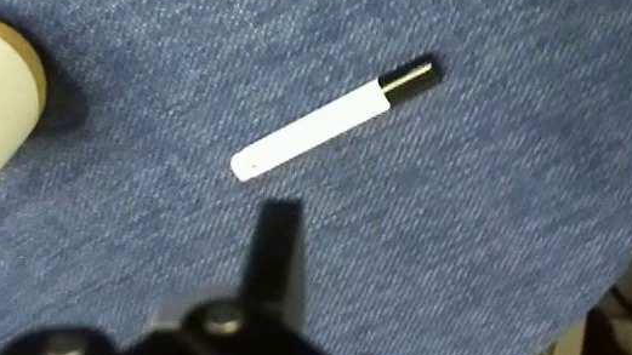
1. Is the spot at (32, 321) nearer the camera than the spot at (226, 30) is? Format: JSON
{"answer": false}
2. Where along the depth axis is the spot at (336, 261), counting from the camera? In centimeters, please. Round it. Format: JSON
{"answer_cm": 59}
3. Work out how far the spot at (476, 251) is from the camera's viewpoint. In centimeters, please. Round it. Format: JSON
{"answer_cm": 59}
4. distance the spot at (61, 229) and the spot at (336, 261)
In centimeters, please. Round it. Format: JSON
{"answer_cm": 18}
